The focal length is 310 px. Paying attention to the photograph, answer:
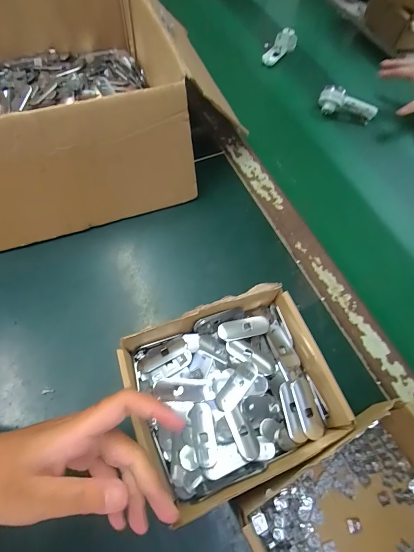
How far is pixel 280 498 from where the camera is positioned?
0.870 ft

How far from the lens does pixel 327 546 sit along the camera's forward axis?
256 millimetres

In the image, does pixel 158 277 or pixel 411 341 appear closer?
pixel 158 277

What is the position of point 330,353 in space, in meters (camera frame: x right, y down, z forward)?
(0.131, 0.082, 0.331)

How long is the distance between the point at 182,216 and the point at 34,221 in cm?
17.1

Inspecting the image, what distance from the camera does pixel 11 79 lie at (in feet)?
1.455

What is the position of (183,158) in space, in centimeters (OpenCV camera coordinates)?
(-2.7, -13.7, 36.3)

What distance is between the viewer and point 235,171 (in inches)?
17.21

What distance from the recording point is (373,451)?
28.9 cm

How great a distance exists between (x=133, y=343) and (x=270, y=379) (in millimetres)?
132

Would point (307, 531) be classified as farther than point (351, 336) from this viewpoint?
No

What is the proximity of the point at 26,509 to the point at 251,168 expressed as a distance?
423 millimetres

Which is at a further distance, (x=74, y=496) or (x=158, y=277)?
(x=158, y=277)

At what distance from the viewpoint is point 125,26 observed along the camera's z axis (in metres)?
0.482

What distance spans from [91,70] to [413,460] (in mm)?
623

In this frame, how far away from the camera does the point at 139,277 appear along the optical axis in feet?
1.184

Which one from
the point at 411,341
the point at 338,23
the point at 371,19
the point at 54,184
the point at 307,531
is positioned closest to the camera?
the point at 307,531

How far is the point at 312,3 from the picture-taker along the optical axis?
726 mm

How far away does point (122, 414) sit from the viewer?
0.672ft

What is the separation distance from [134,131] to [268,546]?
394 millimetres

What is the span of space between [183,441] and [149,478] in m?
0.058

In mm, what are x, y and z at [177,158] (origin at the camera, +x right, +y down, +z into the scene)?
(-34, -135, 361)

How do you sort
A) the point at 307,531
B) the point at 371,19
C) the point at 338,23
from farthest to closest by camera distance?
1. the point at 338,23
2. the point at 371,19
3. the point at 307,531
